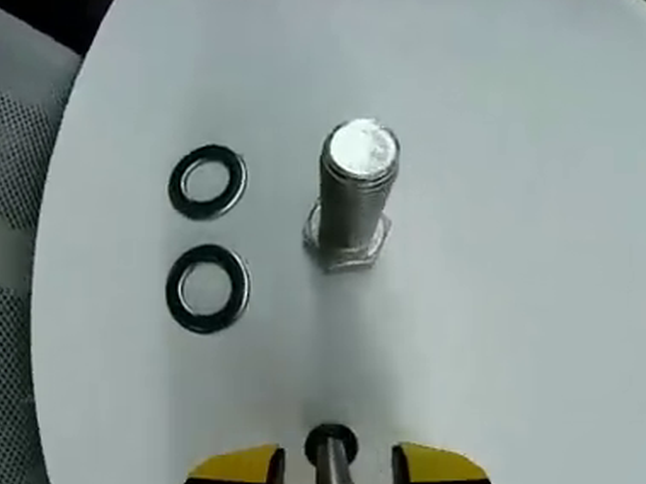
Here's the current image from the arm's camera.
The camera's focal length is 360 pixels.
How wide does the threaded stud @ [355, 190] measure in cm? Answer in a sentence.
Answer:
Width-wise, the threaded stud @ [355, 190] comes in at 1.7 cm.
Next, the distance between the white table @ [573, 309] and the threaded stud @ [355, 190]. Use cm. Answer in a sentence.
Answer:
Going straight from the white table @ [573, 309] to the threaded stud @ [355, 190] covers 12.8 cm.
